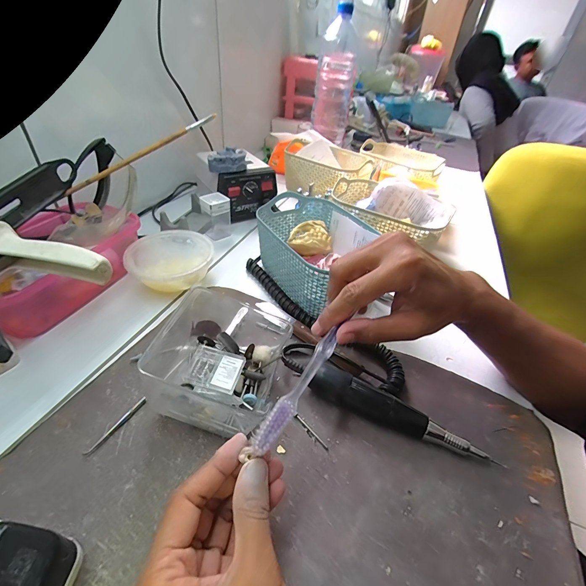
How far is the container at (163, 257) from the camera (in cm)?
39.6
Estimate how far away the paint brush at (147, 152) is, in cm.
37.8
